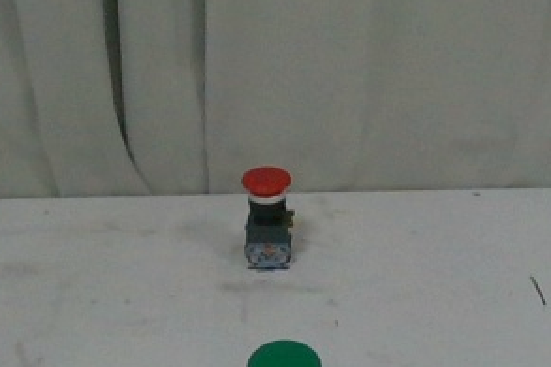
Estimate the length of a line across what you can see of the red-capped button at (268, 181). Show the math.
Real size ≈ 3.7 cm
Edges: (241, 181), (290, 181)
Apparent size = 290 - 241 = 49 px
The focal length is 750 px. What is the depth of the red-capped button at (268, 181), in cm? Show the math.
Depth = focal length · real size / apparent size = 750 · 3.7 / 49 = 56.6 cm
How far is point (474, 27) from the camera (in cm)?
60.3
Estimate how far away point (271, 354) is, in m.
0.393
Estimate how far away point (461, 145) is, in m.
0.673
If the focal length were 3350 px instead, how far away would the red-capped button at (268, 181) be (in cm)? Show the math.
Depth = focal length · real size / apparent size = 3350 · 3.7 / 49 = 253.0 cm
